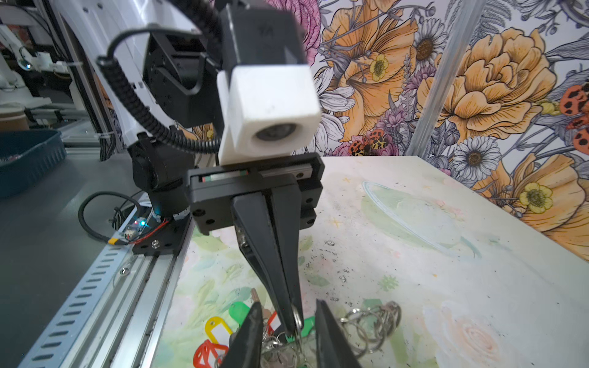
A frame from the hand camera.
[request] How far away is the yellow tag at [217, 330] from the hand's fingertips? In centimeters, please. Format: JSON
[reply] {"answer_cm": 20.1}
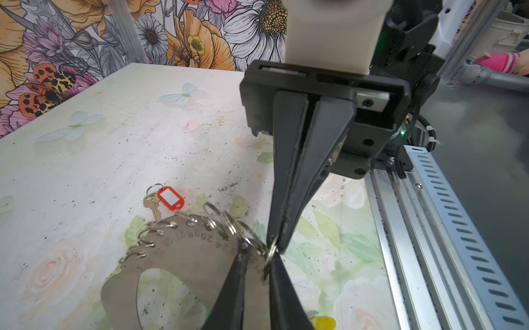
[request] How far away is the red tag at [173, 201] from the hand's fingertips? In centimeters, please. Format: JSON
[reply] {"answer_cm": 22.1}
